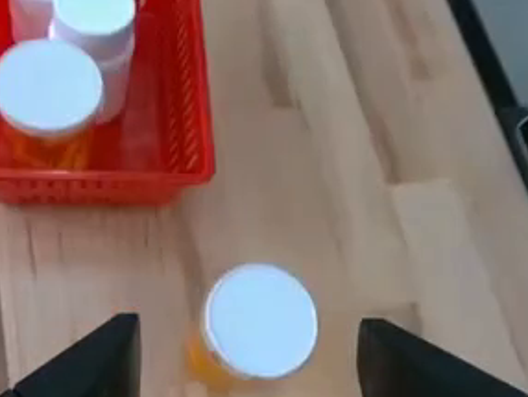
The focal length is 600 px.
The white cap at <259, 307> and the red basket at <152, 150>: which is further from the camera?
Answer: The red basket
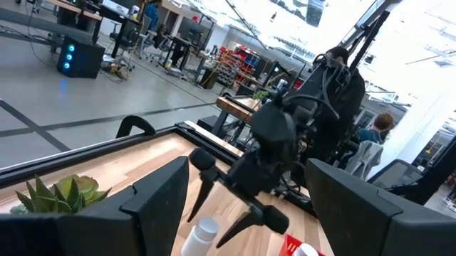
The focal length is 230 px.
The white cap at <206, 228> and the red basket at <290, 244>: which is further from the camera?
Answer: The red basket
